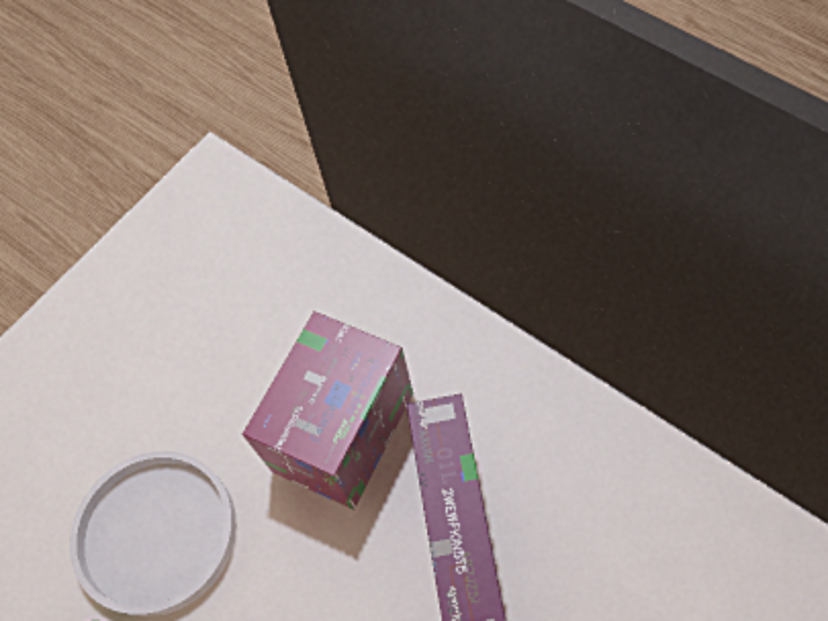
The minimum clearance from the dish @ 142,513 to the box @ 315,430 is 0.03 m.
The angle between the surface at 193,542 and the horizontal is 0 degrees.
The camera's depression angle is 64 degrees.
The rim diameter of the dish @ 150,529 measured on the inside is 0.11 m.
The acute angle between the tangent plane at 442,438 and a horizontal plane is 0 degrees.
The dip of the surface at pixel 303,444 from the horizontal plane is 0 degrees.
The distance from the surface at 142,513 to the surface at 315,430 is 0.17 m.
